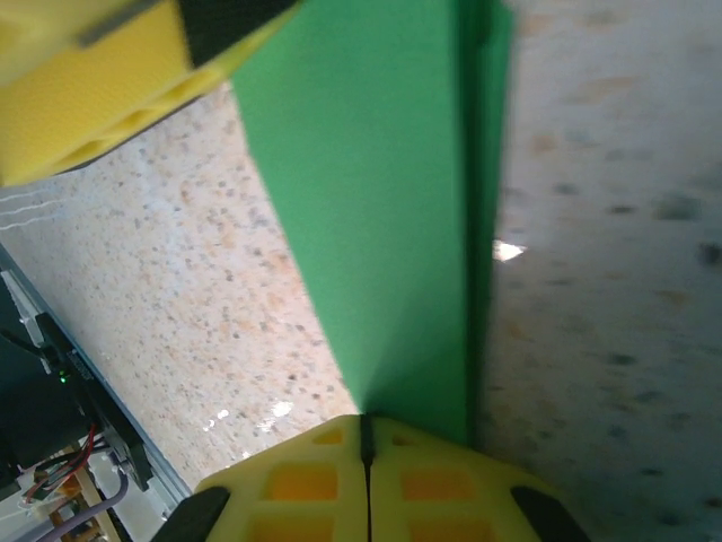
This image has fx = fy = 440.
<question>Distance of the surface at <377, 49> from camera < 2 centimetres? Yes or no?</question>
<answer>no</answer>
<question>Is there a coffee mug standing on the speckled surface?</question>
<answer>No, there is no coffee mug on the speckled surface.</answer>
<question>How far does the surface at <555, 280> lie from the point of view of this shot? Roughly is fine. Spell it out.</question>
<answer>six centimetres</answer>
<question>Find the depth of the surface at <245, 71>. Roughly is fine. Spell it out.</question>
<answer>eight centimetres</answer>
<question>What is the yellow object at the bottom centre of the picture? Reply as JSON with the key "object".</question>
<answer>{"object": "gripper fingers"}</answer>
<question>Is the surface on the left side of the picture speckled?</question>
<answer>Yes, the surface there is covered in small speckles.</answer>
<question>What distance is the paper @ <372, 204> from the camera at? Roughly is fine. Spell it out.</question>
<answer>seven centimetres</answer>
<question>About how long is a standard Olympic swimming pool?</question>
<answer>50 metres</answer>
